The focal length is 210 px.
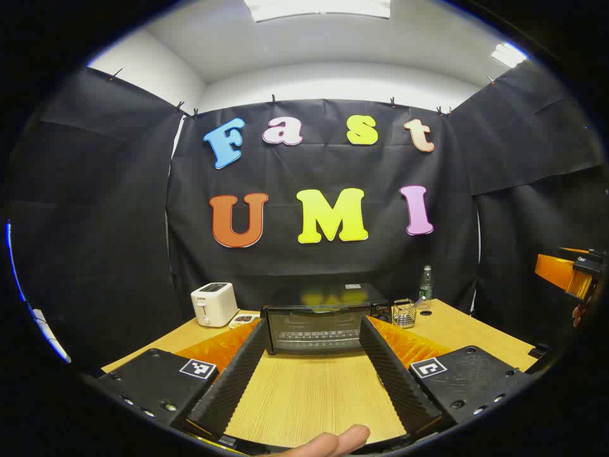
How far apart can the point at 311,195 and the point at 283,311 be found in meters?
0.718

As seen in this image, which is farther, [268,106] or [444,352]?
[268,106]

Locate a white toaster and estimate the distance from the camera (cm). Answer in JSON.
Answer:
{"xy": [214, 303], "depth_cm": 65.1}

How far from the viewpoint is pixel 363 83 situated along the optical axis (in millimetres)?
1177

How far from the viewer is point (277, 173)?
1067mm

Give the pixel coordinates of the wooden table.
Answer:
(306, 406)

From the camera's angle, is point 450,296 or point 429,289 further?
point 450,296

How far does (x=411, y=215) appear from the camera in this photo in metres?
0.963

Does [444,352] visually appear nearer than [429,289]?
Yes

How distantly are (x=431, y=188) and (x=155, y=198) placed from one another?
5.026ft

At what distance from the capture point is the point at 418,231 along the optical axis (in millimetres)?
949

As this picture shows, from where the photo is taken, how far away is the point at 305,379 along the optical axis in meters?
0.372

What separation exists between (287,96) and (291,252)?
123.7cm

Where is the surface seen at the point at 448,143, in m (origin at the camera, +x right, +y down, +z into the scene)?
(0.956, -0.667, 0.993)

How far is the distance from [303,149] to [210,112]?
79.1cm

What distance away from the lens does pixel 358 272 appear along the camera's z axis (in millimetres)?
954

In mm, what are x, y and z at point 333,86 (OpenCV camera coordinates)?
(202, -1248, 1181)

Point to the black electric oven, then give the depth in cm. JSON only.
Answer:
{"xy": [319, 325], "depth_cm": 48.0}

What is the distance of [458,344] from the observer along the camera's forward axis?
0.378 m

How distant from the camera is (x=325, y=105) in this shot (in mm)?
1111
